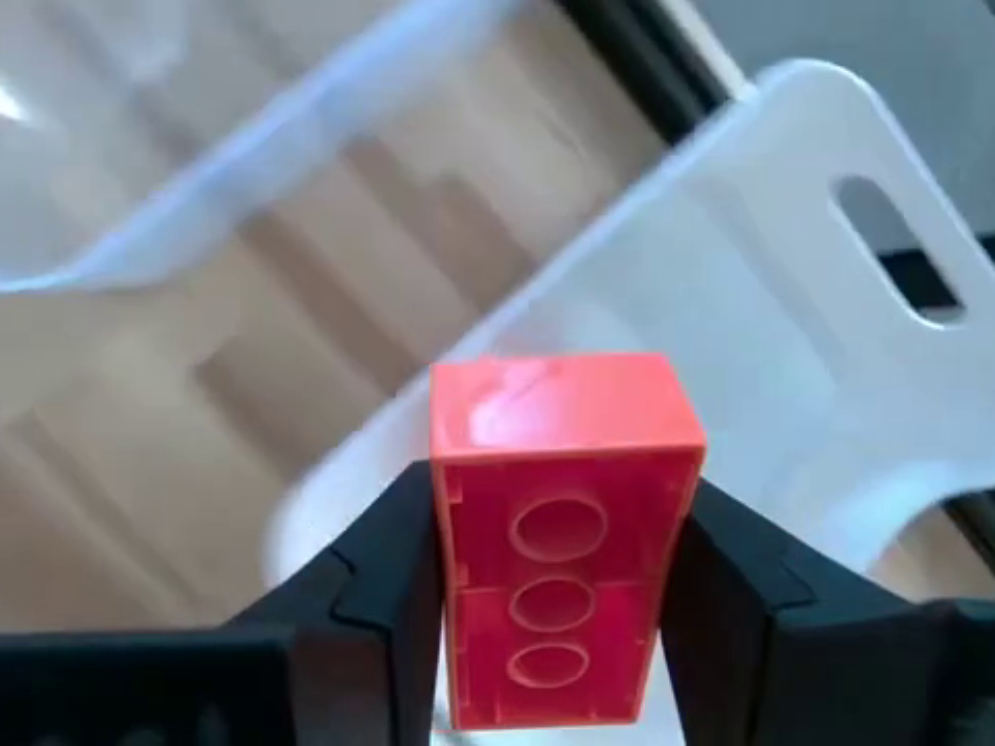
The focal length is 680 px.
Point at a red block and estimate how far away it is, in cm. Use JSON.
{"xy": [566, 434], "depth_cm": 8.1}
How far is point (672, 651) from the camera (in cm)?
8.6
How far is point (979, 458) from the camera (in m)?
0.208
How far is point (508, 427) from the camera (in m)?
0.083
